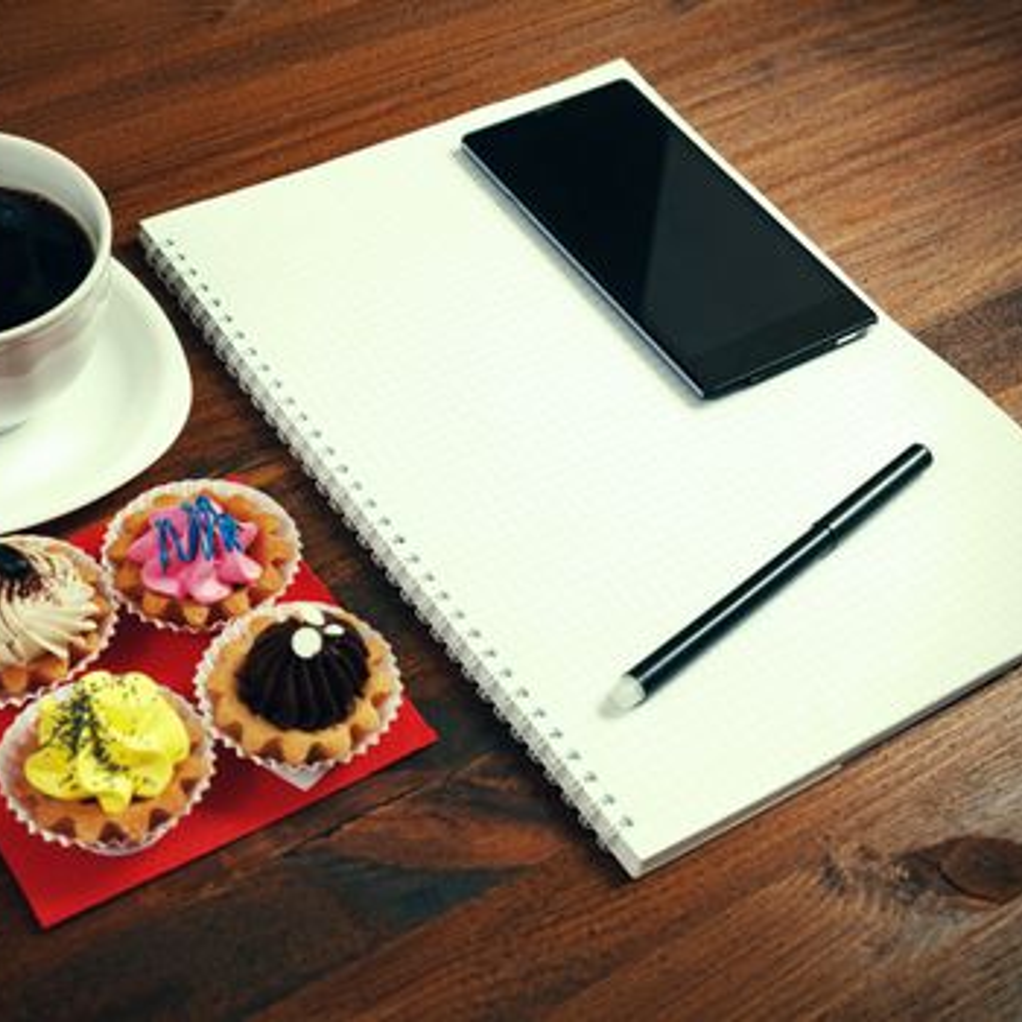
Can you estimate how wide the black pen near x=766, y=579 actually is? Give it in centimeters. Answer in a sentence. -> The black pen near x=766, y=579 has a width of 0.8 cm.
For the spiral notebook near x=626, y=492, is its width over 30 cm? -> No
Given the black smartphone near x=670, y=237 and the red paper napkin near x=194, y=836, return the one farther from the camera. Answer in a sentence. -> Looking at the black smartphone near x=670, y=237 and the red paper napkin near x=194, y=836, the one further back is the black smartphone.
